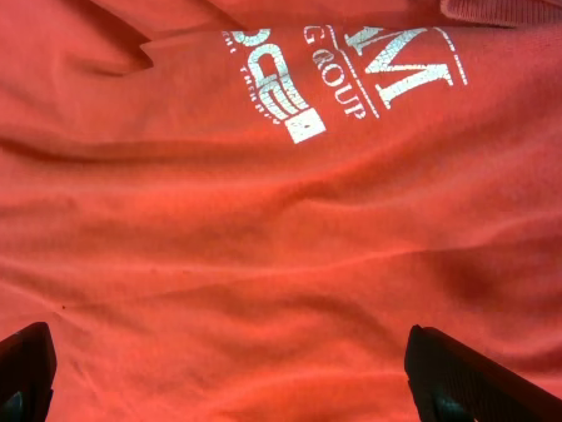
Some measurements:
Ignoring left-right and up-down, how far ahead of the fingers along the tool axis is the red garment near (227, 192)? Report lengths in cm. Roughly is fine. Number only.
11
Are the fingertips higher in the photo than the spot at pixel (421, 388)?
yes
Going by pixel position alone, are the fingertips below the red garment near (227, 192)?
yes
